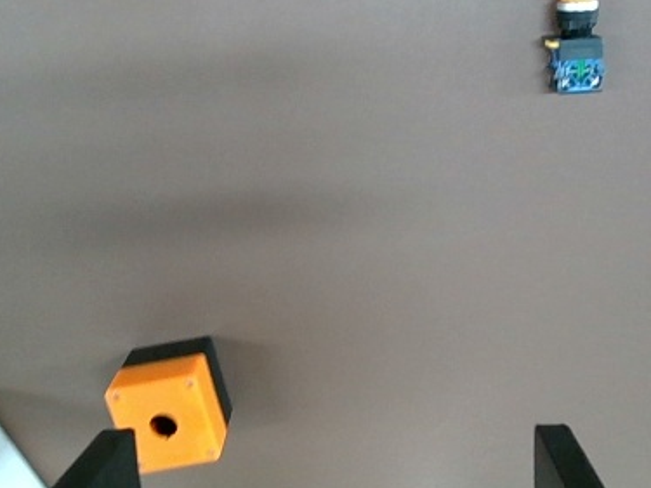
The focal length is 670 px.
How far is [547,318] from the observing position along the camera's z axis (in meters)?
0.558

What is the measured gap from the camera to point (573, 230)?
0.530 metres

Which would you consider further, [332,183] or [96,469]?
[332,183]

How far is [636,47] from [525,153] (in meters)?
0.114

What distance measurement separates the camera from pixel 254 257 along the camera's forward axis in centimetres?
55.0

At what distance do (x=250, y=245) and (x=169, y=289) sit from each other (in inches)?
3.06

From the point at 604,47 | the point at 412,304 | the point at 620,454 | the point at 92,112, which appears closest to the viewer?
the point at 604,47

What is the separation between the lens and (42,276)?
0.564 meters

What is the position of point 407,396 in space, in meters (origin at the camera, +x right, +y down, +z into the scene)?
(0.072, 0.132, 0.591)

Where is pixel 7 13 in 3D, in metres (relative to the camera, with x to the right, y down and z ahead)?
(-0.228, -0.167, 0.490)

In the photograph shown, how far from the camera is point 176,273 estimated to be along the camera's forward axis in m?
0.558

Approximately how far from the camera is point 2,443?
0.607m

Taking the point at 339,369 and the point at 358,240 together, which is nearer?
the point at 358,240

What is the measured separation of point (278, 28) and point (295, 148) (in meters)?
0.090

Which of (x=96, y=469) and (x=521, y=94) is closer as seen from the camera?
(x=96, y=469)

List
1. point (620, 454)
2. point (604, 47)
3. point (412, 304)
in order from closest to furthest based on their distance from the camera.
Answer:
1. point (604, 47)
2. point (412, 304)
3. point (620, 454)

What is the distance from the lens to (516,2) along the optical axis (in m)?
0.469

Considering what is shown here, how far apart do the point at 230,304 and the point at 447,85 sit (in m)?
0.249

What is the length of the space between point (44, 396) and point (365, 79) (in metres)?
0.385

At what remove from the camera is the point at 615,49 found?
47.7 centimetres

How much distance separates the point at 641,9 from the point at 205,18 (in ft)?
1.050

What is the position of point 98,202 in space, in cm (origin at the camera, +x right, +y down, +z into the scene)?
(-17.6, -3.3, 53.9)

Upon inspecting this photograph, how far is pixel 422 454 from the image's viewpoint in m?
0.612
